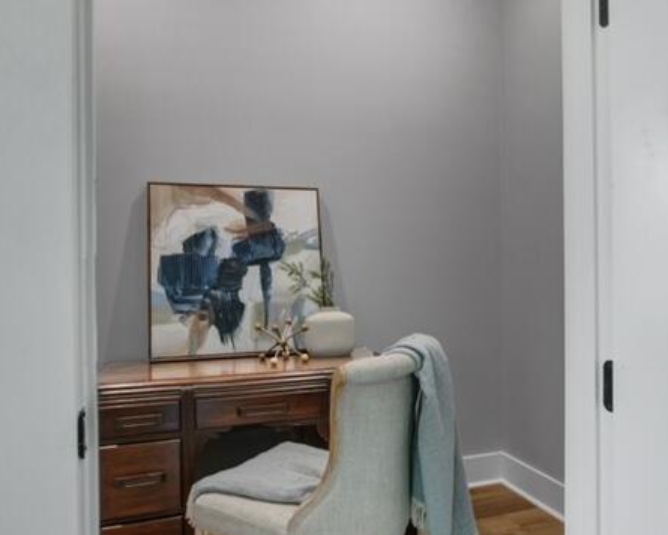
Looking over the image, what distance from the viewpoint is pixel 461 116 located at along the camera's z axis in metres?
2.98

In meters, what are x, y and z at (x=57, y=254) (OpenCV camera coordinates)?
(-0.38, -0.02, 0.76)

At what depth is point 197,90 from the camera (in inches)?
98.4

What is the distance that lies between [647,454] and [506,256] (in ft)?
6.88

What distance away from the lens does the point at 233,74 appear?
8.36 ft

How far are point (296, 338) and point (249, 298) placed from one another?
0.28 m

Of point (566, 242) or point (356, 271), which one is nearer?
point (566, 242)

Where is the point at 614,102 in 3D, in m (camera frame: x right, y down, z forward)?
(0.51, -0.30, 1.01)

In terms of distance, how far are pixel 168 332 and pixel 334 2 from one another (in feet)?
5.80

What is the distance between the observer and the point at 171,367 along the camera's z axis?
7.44ft

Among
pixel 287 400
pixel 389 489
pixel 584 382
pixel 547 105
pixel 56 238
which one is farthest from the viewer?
pixel 547 105

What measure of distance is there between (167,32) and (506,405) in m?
2.51

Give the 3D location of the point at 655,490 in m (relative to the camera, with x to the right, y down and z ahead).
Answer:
(0.55, 0.38, 0.97)

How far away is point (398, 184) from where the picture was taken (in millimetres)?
2854

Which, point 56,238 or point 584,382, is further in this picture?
point 584,382

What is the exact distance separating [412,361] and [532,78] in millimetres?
1861

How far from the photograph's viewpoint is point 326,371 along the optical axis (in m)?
2.21

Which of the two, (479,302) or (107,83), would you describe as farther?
(479,302)

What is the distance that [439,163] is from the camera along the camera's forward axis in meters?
2.93

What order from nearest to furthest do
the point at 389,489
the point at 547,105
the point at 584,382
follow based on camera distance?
the point at 584,382
the point at 389,489
the point at 547,105

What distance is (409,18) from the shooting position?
2.85 meters

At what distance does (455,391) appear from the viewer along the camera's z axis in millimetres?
2958

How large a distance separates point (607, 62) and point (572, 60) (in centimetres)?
9
